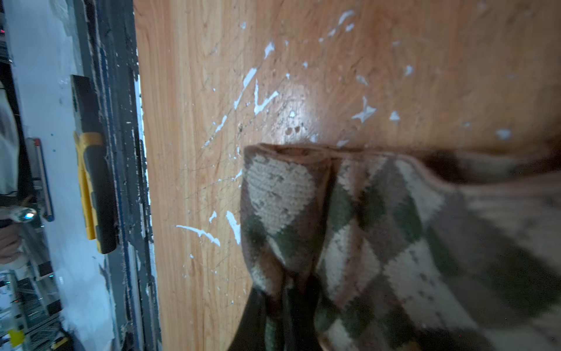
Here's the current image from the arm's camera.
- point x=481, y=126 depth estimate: 6.0 centimetres
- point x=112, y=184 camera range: 21.4 centimetres
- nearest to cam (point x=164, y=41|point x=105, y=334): point x=164, y=41
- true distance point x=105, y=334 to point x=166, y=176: 34.3 centimetres
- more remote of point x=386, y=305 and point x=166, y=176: point x=166, y=176
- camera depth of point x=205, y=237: 14.2 centimetres
